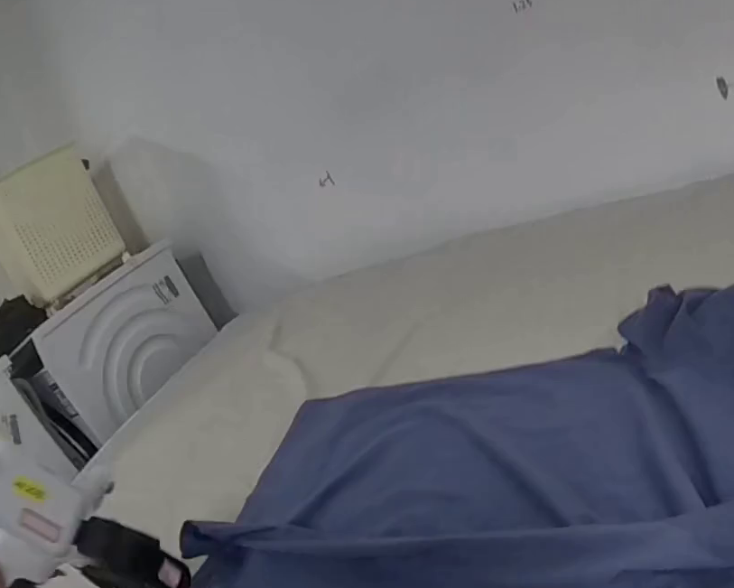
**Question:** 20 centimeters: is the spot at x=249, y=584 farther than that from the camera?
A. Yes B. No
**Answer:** A

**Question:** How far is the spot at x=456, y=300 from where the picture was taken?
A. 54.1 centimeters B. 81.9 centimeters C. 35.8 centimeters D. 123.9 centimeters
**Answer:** B

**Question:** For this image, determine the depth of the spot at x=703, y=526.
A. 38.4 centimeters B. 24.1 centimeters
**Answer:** B

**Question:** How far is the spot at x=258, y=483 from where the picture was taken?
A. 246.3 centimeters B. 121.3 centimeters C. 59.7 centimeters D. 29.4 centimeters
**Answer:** C

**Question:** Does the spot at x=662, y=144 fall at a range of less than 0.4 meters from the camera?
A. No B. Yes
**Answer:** A

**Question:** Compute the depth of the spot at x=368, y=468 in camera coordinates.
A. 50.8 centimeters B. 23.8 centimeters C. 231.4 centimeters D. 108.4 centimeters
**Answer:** A

